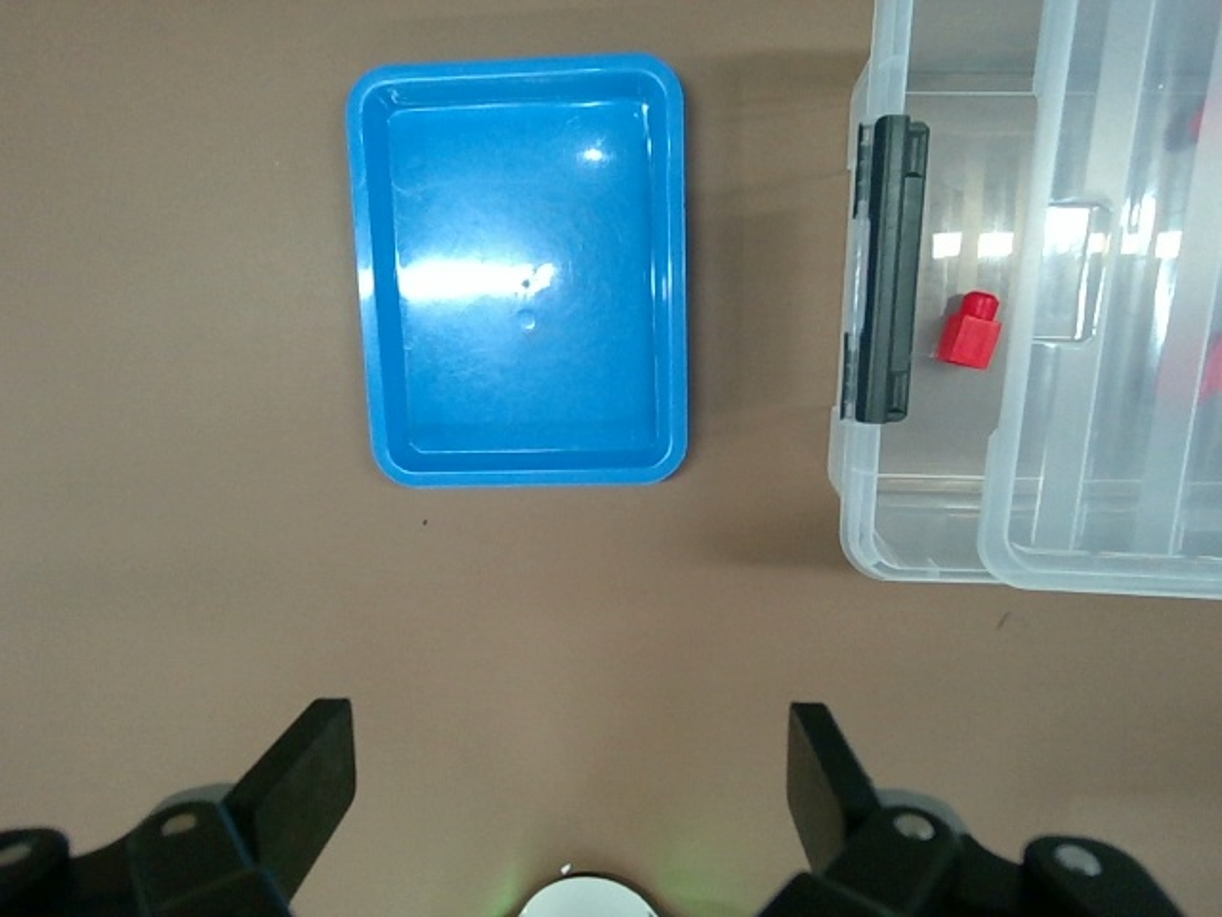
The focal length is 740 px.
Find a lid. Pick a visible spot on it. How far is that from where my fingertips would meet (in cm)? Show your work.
Where the fingertips would meet: pixel (570, 746), depth ≈ 16.4 cm
Lid: pixel (520, 182), depth ≈ 60.3 cm
Forward = object depth - fingertip depth = 60.3 - 16.4 = 43.9 cm
Right of the fingertips ≈ -6.9 cm
Down from the fingertips ≈ -29.4 cm
Distance = √(forward² + right² + down²) = √(43.9² + (-6.9)² + (-29.4)²) = 53.3 cm
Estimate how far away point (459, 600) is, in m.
0.670
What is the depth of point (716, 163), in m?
0.594
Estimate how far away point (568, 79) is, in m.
0.564
